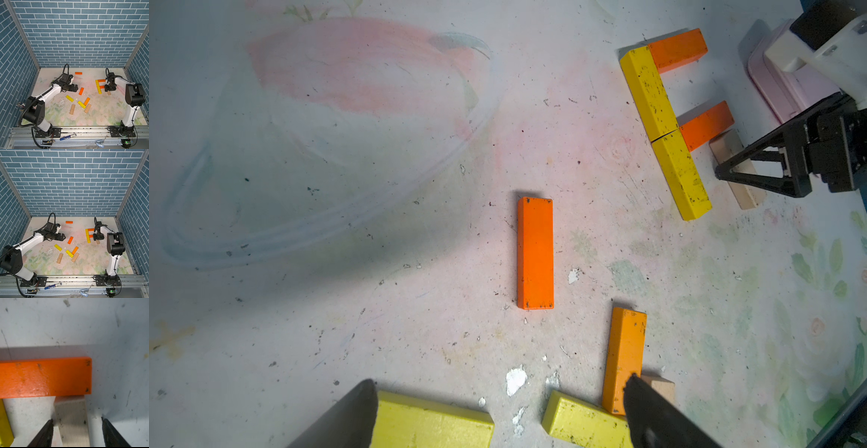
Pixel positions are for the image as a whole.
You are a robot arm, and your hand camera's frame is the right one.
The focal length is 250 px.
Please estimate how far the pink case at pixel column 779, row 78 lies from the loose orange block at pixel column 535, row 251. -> 0.382m
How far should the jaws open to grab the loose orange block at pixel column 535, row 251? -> 0.031m
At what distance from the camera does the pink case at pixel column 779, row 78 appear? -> 0.310m
